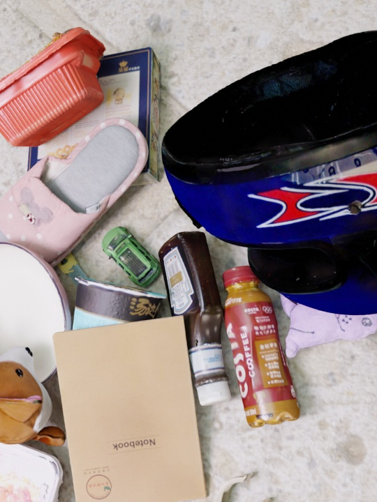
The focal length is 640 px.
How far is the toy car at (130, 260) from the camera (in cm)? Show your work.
Edges: (107, 232), (154, 280)
Physical size ≈ 8.6 cm
Size in pixels = √((154 − 107)² + (280 − 232)²) = 67 px
Distance = focal length × physical size ÷ size in pixels = 640 × 8.6 ÷ 67 = 82.1 cm
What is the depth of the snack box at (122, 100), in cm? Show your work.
Edges: (137, 49), (136, 185)
Physical size ≈ 18.6 cm
Size in pixels = √((137 − 136)² + (185 − 49)²) = 136 px
Distance = focal length × physical size ÷ size in pixels = 640 × 18.6 ÷ 136 = 87.5 cm
